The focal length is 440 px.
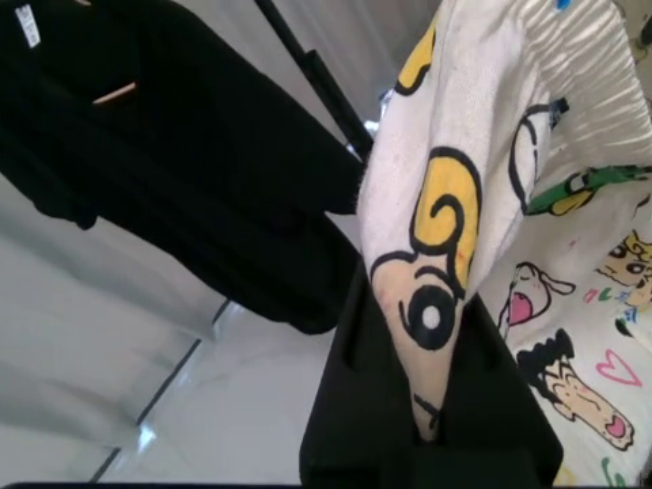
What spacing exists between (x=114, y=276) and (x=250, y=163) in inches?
37.91

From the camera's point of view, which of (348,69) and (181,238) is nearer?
(181,238)

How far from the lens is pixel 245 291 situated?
74.9 centimetres

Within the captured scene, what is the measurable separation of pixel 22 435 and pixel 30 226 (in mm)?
582

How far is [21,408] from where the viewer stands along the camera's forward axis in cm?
124.2

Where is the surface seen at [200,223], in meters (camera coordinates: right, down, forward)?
(-0.169, -0.029, 0.624)

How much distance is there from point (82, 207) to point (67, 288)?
77.8cm

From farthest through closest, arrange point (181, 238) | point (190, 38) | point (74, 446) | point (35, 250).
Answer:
point (74, 446) > point (35, 250) > point (181, 238) > point (190, 38)

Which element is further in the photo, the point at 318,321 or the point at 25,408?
the point at 25,408

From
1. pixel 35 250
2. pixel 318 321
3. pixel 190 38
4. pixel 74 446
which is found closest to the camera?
pixel 190 38

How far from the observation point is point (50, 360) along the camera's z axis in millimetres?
1302

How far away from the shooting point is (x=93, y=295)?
4.348 ft

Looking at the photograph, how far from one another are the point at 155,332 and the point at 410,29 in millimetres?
1537

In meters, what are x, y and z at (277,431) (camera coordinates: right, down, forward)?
(-0.129, 0.519, 1.236)

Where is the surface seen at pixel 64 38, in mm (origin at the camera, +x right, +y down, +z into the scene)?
(-256, -203, 456)

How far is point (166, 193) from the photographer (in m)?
0.587

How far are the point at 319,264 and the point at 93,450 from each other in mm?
1180

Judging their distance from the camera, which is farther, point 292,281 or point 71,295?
point 71,295

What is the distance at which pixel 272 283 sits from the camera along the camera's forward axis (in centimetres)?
73.4

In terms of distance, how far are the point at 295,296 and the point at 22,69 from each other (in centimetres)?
47.2

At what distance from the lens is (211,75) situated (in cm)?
47.2

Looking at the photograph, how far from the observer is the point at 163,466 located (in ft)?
4.516

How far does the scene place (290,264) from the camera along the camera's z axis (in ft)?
2.272
